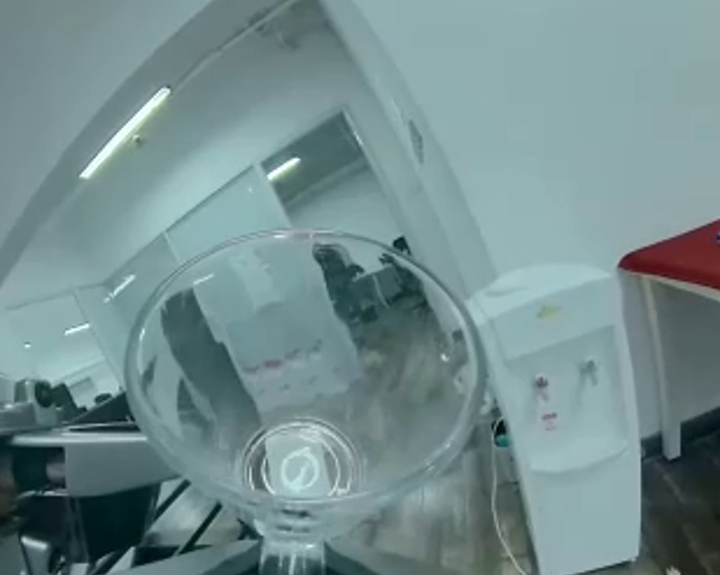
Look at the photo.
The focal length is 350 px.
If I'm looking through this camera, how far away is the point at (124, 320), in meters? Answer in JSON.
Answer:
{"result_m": 3.561}
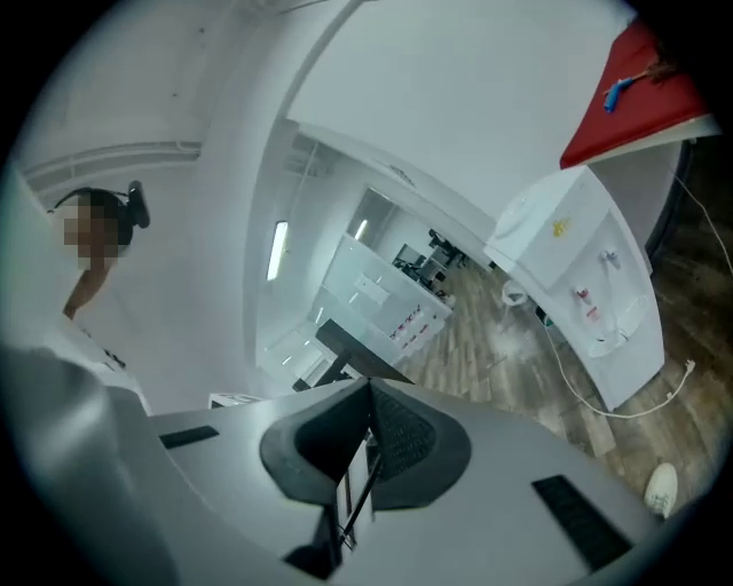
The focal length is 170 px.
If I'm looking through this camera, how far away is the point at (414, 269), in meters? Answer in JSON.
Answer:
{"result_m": 3.652}
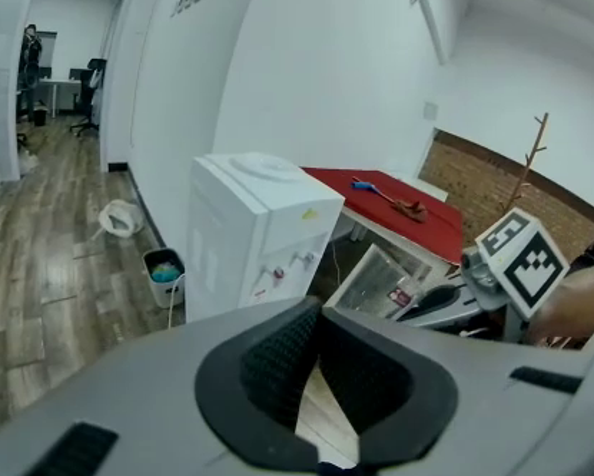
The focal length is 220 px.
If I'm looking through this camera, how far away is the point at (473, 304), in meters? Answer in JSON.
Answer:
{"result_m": 0.168}
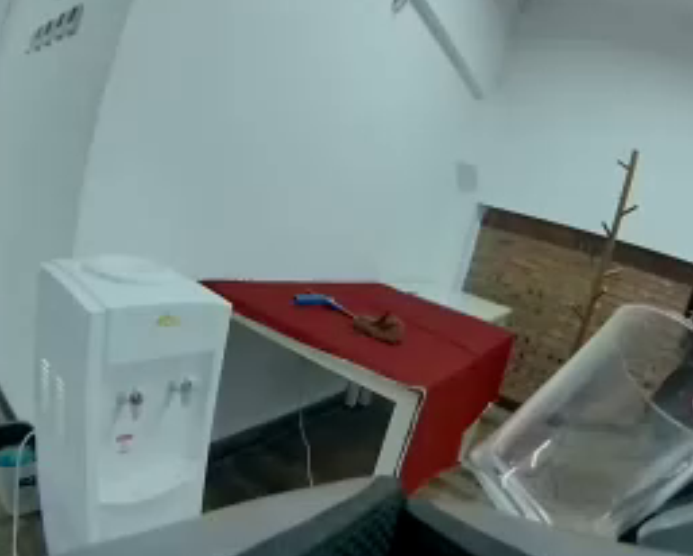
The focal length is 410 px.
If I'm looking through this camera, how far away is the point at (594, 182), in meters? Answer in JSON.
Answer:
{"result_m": 2.446}
